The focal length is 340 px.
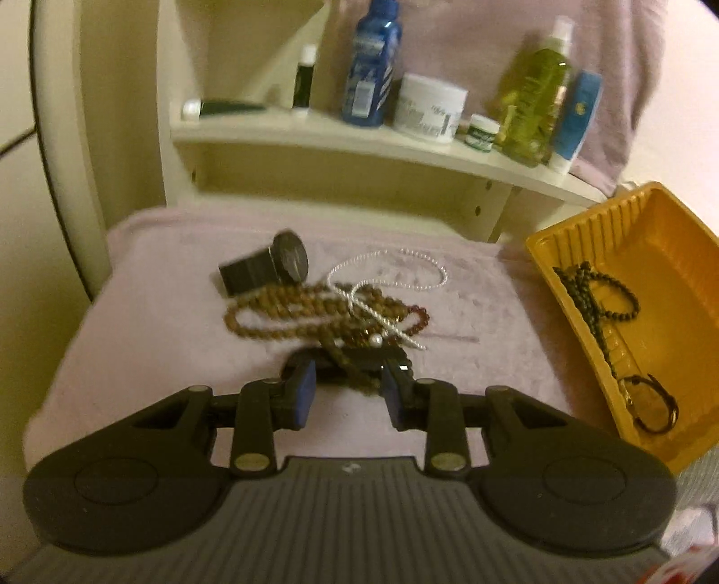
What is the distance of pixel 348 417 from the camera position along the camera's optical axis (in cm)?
18.1

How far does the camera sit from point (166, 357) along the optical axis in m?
0.182

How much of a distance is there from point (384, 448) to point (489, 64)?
1.182 feet

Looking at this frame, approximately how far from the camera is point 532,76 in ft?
0.838

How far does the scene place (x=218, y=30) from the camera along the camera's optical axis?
0.241 metres

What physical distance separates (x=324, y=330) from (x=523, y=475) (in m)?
0.174

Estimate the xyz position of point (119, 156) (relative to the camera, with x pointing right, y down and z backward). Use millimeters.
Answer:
(-297, -167, -323)

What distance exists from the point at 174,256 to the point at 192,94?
161 millimetres

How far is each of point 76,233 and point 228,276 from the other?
1.069ft

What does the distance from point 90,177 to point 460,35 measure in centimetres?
45.1

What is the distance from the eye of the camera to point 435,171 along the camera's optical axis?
372mm

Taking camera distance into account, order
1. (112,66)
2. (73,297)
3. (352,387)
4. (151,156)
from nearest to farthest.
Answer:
(352,387), (112,66), (151,156), (73,297)

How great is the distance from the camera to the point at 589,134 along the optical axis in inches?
12.34

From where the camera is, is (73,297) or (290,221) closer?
(290,221)

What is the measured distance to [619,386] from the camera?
20.1 cm

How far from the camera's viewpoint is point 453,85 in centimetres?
28.7

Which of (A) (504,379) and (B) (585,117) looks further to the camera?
(B) (585,117)

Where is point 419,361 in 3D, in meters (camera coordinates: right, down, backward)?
(0.045, 0.050, -0.219)

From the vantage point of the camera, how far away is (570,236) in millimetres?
295

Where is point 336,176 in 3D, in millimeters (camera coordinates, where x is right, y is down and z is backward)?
(-19, -130, -373)

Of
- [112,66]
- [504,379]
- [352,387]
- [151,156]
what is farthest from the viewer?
[151,156]

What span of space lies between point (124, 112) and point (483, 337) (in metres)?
0.453
